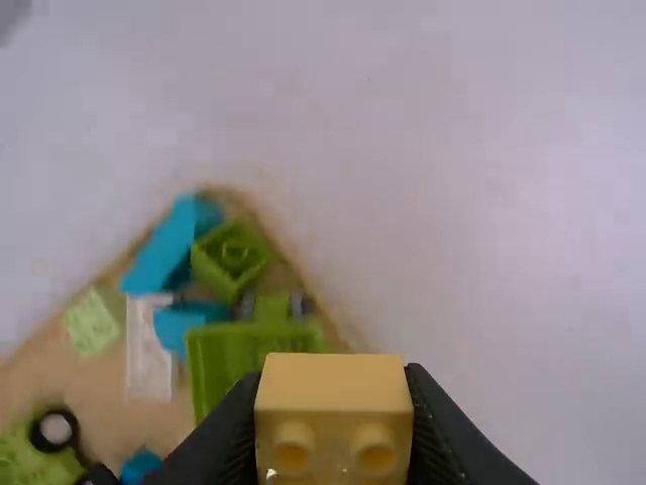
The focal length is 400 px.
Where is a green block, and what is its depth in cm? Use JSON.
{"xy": [95, 318], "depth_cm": 24.9}
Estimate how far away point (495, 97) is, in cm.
19.4
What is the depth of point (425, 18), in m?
0.201
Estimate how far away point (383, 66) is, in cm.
20.8
